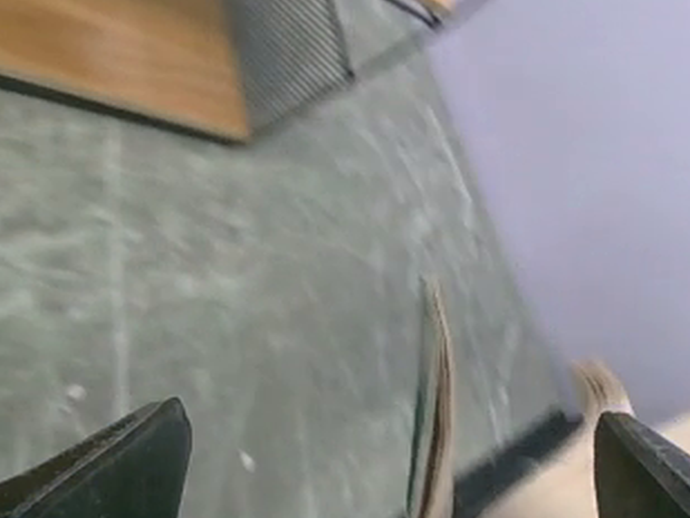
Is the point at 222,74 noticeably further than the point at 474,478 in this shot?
No

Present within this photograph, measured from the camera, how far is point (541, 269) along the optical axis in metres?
0.869

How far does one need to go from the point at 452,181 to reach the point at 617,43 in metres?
0.203

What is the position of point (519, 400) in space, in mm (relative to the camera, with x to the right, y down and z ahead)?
(153, 124, 750)

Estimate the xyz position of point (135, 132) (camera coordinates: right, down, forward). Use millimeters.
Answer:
(-115, -69, 503)

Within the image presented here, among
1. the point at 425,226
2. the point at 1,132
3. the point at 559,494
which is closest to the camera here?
the point at 559,494

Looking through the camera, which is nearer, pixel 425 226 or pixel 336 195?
pixel 336 195

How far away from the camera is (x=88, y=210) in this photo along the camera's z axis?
1.495ft

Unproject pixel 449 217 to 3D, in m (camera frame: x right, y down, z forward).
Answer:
(0.094, -0.036, 0.774)

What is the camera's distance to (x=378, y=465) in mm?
561

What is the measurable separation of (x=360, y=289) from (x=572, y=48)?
1.212 ft

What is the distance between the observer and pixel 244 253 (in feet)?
1.758

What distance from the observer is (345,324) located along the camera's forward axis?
590 millimetres

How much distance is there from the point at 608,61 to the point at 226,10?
1.255 feet

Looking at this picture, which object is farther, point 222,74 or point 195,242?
point 222,74

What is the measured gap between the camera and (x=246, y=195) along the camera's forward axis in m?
0.559

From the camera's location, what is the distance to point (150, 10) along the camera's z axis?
20.83 inches

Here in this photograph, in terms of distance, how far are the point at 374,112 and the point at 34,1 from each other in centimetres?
32.5

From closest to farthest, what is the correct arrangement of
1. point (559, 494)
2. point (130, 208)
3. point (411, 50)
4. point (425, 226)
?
point (559, 494)
point (130, 208)
point (425, 226)
point (411, 50)

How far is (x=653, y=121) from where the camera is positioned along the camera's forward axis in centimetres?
79.6

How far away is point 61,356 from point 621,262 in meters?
0.574

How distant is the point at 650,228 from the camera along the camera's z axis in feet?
2.642

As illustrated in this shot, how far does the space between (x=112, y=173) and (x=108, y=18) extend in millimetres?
88
